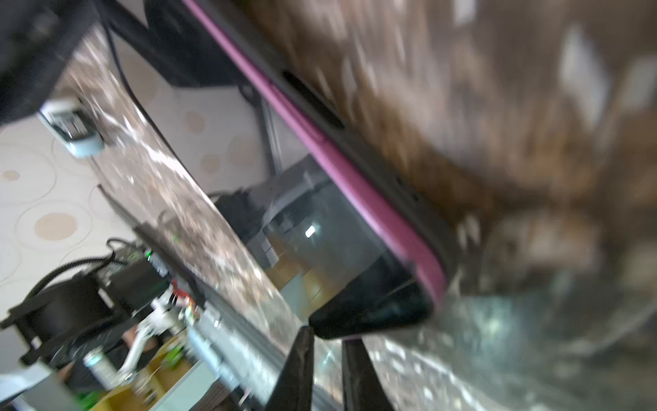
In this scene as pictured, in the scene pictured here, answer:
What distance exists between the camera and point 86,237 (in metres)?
0.515

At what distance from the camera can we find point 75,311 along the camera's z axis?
273mm

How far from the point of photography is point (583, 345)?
0.166 feet

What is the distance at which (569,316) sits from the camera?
0.163 ft

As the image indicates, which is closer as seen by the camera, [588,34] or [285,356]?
[588,34]

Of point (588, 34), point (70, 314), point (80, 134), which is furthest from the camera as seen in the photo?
point (70, 314)

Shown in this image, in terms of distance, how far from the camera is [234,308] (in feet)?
0.810

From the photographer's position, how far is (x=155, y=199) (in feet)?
0.775

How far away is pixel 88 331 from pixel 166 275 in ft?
0.317

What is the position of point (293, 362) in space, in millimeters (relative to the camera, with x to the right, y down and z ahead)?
(-11, 46, 71)

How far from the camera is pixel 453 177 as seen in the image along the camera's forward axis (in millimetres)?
51

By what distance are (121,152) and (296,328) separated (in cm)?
23.6

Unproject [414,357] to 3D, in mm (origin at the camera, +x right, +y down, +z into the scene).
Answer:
(34, 57, 90)

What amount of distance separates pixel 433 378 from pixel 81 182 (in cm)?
70.4

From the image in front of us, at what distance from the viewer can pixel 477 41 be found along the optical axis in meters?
0.039

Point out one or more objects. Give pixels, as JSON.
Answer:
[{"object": "black phone case", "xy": [373, 310]}]

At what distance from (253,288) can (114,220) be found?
0.588 m

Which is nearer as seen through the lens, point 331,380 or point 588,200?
point 588,200
